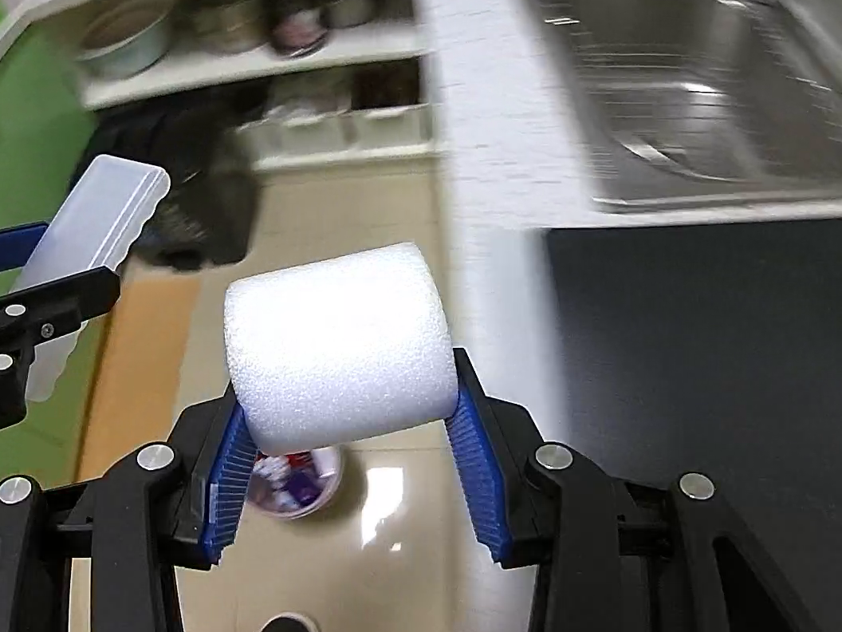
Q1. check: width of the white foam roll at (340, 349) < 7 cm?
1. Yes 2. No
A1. 1

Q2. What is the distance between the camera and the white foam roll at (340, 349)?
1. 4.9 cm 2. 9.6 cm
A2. 2

